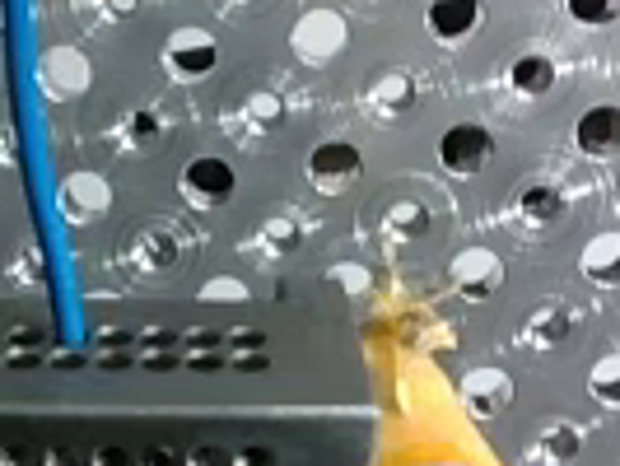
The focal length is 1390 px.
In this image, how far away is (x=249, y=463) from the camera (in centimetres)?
11.7

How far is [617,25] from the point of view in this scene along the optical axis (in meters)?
0.218

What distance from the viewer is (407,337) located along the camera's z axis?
134mm

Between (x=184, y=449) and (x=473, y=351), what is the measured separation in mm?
122

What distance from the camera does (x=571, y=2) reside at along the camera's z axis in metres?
0.221

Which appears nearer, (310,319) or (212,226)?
(310,319)

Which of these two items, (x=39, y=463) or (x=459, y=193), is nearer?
(x=39, y=463)

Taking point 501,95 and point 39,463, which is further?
point 501,95

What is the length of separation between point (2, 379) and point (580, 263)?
132 millimetres

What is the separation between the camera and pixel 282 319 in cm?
12.7

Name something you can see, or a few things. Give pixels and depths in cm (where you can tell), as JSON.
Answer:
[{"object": "dark connector", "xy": [151, 403], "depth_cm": 11.3}, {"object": "blue cable", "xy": [25, 48]}]

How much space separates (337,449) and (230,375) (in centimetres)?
1.1

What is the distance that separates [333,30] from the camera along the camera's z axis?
0.712 ft

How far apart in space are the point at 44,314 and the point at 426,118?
10.8cm

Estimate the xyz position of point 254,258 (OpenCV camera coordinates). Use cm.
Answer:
(-0.9, 0.4, 22.6)

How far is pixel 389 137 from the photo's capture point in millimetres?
221

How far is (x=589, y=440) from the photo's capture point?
23.5 centimetres

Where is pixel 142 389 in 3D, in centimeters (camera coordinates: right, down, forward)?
(-1.4, 1.3, 11.5)
